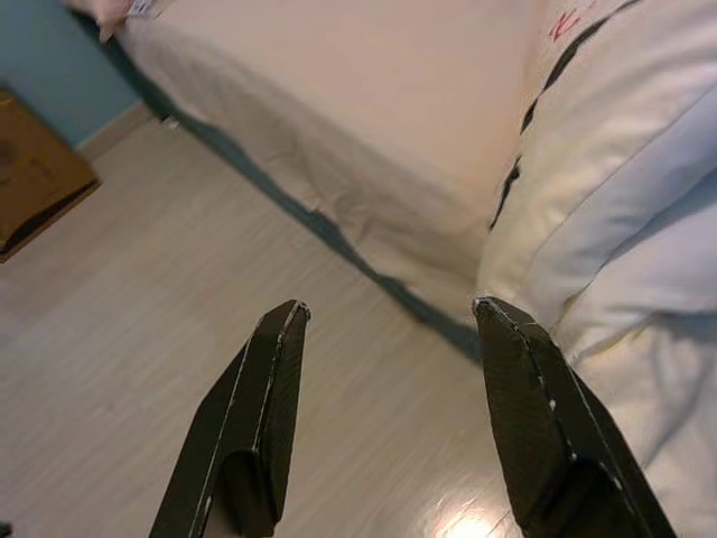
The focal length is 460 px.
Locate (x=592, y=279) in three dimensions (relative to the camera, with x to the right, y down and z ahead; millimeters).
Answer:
(112, 3, 224)

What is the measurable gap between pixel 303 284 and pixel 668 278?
821 mm

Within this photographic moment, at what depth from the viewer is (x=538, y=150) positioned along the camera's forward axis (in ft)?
0.907

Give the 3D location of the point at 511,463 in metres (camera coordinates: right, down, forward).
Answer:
(0.029, 0.037, 0.089)

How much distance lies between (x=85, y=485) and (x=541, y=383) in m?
1.041

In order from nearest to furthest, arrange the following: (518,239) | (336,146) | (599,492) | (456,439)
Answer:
(599,492) < (518,239) < (336,146) < (456,439)

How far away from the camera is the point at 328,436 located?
78.7cm

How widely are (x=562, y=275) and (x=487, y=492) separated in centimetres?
54.4

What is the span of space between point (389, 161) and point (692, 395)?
1.220 ft

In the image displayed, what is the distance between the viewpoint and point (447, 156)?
1.520 feet

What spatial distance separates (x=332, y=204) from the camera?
69.8 cm

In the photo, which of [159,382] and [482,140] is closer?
[482,140]

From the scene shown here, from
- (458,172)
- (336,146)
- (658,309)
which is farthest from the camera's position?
(336,146)

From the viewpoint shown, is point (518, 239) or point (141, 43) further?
point (141, 43)

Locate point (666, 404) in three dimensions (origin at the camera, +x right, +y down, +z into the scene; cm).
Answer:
(13.0, 5.6, 19.8)

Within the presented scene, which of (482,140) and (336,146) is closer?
(482,140)

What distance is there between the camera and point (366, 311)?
898 mm

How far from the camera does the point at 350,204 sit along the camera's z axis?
2.122 ft

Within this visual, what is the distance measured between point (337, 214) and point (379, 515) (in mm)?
455

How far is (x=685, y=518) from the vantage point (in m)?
0.191

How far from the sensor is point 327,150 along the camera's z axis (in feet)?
1.954

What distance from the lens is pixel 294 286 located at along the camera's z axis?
98.8 cm

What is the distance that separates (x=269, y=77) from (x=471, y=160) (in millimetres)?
348
